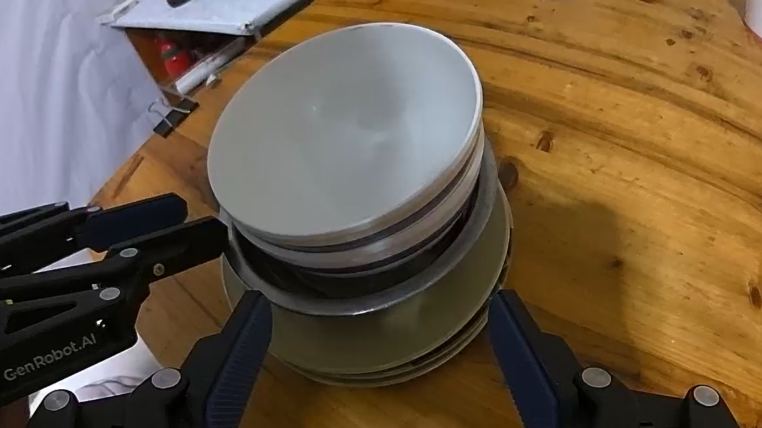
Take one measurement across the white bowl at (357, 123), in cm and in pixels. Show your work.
True size ≈ 10.8 cm
Edges: (216, 198), (474, 69)
Size in pixels = √((474 − 216)² + (198 − 69)²) = 288 px
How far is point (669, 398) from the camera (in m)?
0.065
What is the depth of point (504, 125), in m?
0.266
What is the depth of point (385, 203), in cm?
12.4
